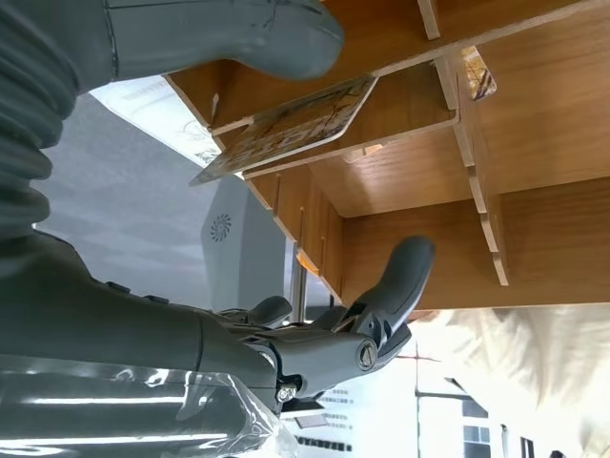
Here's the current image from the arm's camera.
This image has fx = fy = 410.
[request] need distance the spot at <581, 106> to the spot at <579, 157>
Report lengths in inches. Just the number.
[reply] 1.2
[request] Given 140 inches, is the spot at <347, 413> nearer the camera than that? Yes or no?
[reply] no
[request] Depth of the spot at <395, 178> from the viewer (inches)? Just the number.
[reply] 9.2
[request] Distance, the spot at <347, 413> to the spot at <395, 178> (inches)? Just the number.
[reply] 208.5
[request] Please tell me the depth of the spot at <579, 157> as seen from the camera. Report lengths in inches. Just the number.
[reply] 7.6
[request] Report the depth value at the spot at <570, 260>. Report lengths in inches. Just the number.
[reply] 7.6
